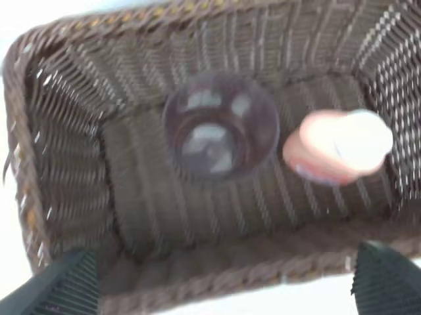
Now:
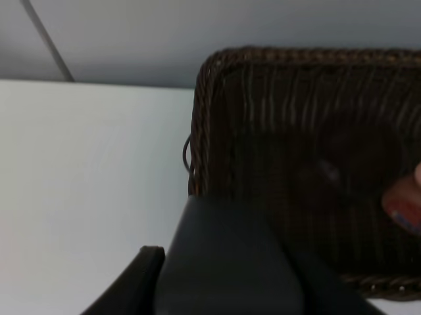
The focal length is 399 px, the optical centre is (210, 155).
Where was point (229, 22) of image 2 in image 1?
out of view
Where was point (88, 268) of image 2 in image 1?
out of view
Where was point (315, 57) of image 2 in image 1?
[154, 15]
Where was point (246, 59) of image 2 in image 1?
[63, 35]
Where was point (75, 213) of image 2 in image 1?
out of view
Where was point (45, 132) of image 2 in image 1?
out of view
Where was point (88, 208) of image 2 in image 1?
out of view
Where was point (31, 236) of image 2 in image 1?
out of view
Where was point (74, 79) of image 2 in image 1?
out of view
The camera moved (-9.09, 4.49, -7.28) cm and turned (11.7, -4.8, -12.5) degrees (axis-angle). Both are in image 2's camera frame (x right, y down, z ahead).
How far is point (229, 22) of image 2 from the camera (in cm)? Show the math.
Match in image 1: out of view, so can't triangulate
Depth ≈ 39.5 cm
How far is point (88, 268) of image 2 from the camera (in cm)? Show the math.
Match in image 1: out of view, so can't triangulate
Depth ≈ 37.5 cm
